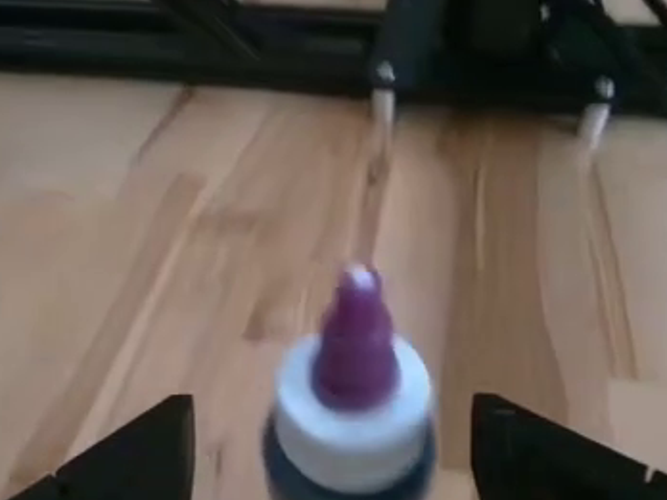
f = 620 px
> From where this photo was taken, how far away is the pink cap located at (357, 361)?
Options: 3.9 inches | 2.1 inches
3.9 inches
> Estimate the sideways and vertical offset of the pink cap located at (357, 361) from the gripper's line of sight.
0.1 inches right / 0.5 inches up
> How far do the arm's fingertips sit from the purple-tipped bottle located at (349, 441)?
0.3 inches
